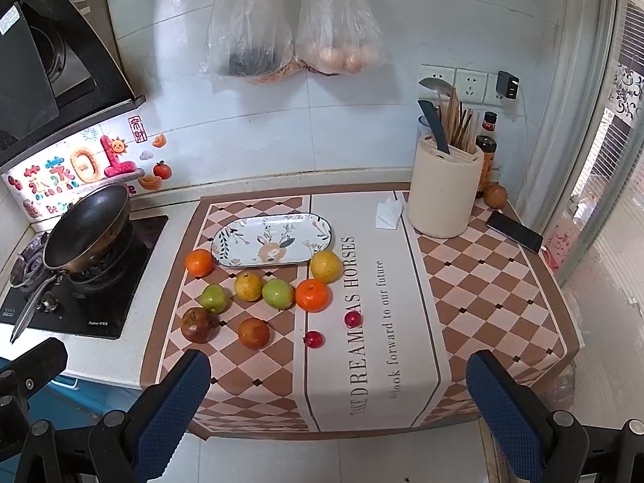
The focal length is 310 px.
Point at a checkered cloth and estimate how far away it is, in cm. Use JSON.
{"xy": [491, 304], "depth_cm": 56.8}
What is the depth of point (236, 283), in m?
0.578
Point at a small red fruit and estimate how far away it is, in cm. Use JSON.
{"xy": [313, 340], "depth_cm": 51.8}
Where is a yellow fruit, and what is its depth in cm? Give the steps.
Pixel: (327, 268)
Opposite edges: (321, 250), (331, 282)
Span in pixels = √((331 - 321)² + (282 - 250)²) = 34 px
Actual span ≈ 6.5 cm
Depth = focal length × actual span / span in pixels = 310 × 6.5 / 34 = 59.3 cm
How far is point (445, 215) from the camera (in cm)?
64.1
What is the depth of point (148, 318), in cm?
57.2
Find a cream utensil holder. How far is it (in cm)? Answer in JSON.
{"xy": [444, 179], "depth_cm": 58.0}
